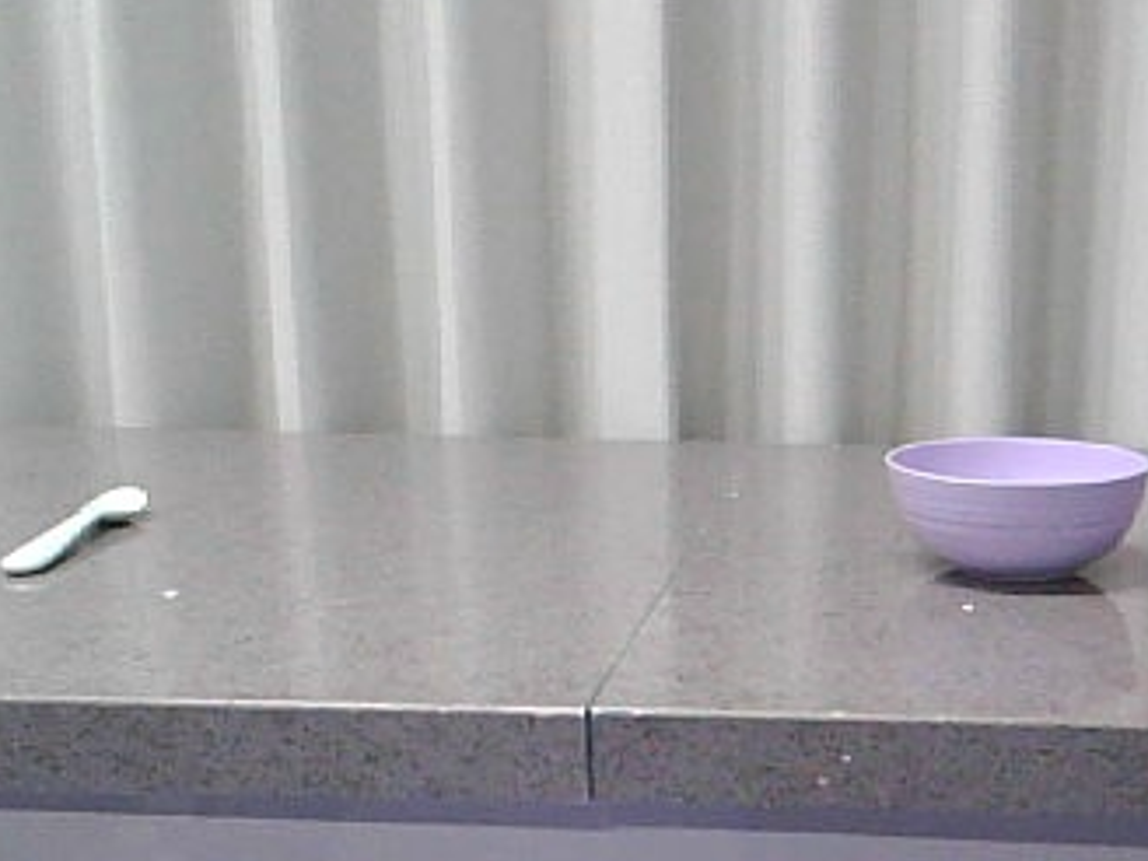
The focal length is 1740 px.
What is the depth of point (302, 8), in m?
1.24
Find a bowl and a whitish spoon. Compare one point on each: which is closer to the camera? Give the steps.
Bowl: at (1013, 505), depth ≈ 82.4 cm
Whitish spoon: at (127, 502), depth ≈ 100.1 cm
Comparison: 82.4 < 100.1
Closer to the camera: bowl
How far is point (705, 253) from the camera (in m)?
1.28
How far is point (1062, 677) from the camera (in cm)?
72.4
